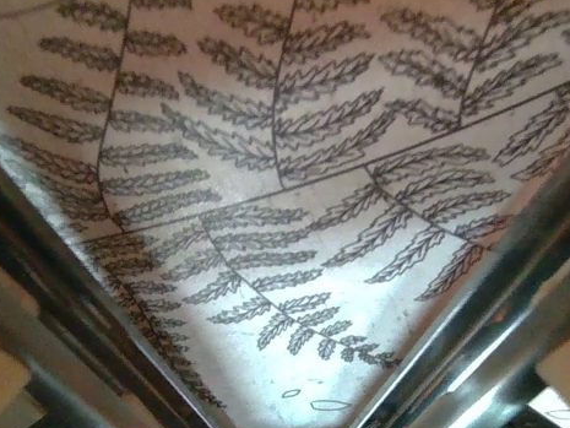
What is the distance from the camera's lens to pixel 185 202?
0.067 m

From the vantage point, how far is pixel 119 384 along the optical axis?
0.278 feet

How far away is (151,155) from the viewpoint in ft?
0.205

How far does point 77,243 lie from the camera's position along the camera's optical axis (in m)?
0.071

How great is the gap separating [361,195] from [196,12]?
0.104 ft

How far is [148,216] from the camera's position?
0.068 metres

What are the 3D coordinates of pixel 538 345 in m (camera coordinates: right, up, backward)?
(0.034, -0.018, -0.063)

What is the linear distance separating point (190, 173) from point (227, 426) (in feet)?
0.211

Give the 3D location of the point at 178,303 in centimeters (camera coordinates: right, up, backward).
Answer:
(-1.8, -1.5, -7.9)

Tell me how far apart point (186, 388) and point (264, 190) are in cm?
5.0

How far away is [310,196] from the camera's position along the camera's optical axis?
0.067 meters

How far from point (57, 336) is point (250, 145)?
0.132 feet

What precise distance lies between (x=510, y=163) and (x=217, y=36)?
41mm

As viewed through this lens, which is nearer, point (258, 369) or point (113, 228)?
point (113, 228)

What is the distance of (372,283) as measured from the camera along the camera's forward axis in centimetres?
7.7

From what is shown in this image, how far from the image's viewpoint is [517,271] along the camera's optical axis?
0.238 ft

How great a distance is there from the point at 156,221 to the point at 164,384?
0.038 meters

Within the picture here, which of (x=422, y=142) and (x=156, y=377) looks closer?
(x=422, y=142)

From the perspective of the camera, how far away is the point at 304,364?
9.0cm

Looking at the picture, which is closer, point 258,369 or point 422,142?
point 422,142

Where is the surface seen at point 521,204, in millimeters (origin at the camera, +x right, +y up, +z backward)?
(34, 1, -68)
